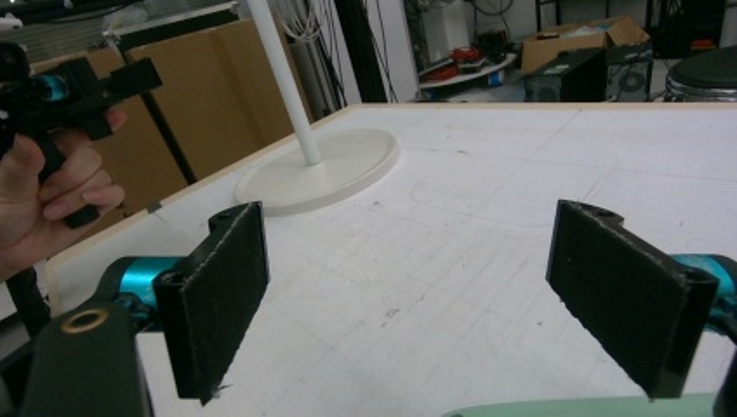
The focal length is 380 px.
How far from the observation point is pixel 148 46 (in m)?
1.690

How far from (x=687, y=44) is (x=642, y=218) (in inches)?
107.65

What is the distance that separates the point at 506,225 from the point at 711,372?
5.47 inches

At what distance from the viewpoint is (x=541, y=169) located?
1.089ft

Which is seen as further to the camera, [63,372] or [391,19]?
[391,19]

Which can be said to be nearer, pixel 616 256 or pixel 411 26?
pixel 616 256

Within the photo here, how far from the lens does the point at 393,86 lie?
8.141ft

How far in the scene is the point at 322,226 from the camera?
13.74 inches

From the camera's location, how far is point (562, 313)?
0.199 meters

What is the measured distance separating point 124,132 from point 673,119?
1935 mm

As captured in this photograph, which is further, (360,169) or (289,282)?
(360,169)

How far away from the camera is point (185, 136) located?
1.840 meters

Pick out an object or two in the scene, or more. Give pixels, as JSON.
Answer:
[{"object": "green handle", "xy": [574, 405]}]

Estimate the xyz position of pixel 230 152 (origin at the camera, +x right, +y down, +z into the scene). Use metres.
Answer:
(-0.732, -0.294, 1.992)

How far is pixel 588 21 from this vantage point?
8.296ft

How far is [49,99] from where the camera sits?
0.802ft

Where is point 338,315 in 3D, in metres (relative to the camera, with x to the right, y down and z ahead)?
(-0.020, 0.069, 0.243)

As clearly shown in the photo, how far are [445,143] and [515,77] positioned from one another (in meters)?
2.815
